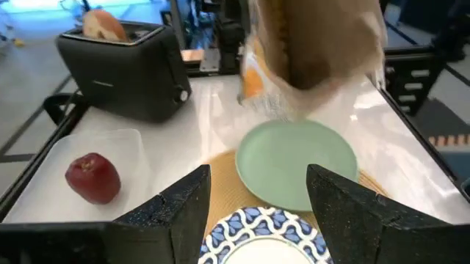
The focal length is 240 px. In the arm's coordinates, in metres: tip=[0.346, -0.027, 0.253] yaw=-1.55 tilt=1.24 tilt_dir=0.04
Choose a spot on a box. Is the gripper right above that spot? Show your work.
Box: pixel (316, 51)
Spot straight below the gripper: below the image
Offset right in the image: about 0.028 m
Offset up in the image: about 0.032 m
Image right, in the arm's axes = (cos(yaw), sin(yaw)) = (cos(-1.55), sin(-1.55)) = (0.021, -1.000)
Image up, in the arm's axes = (-sin(yaw), cos(yaw)) = (1.000, 0.021)
Move = offset right * image right + offset up * image up = 0.028 * (0.021, -1.000) + 0.032 * (1.000, 0.021) = (0.033, -0.027) m
Goal = tip + move = (0.346, -0.027) + (0.033, -0.027) = (0.379, -0.054) m
Distance to move = sqrt(0.033^2 + (-0.027)^2) = 0.043 m
Lined up (within 0.02 m)? 0.043 >= 0.02, so no
